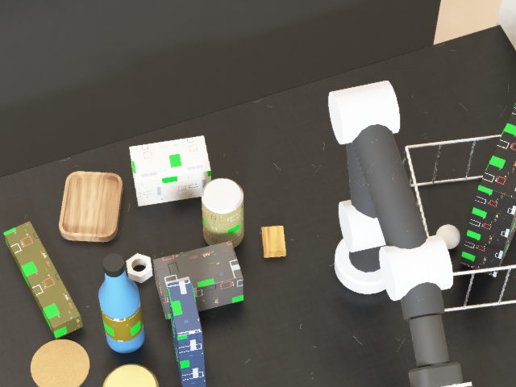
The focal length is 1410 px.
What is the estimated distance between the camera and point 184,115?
285.0cm

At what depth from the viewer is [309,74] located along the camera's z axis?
289.4 centimetres

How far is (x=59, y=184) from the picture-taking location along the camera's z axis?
236.4 cm

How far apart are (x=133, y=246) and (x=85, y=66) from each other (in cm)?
46.0

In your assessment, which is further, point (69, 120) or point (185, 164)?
point (69, 120)

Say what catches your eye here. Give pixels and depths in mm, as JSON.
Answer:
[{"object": "can", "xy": [222, 212], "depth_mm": 2194}, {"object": "nut", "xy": [139, 261], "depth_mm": 2272}]

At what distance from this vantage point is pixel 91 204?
2.339m

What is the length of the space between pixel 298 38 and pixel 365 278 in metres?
0.711

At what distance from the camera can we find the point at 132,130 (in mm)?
2826

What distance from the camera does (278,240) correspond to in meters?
2.284

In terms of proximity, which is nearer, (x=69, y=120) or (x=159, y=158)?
(x=159, y=158)

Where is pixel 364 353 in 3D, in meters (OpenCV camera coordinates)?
(0.166, 0.249, 2.196)

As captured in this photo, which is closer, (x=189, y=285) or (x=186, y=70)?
(x=189, y=285)

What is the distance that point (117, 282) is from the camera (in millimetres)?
2037

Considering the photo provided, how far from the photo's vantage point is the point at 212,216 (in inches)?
86.97

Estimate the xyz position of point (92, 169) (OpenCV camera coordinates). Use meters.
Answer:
(-0.279, -0.040, 2.380)

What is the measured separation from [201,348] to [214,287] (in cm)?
15.4

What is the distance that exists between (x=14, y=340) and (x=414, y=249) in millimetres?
653
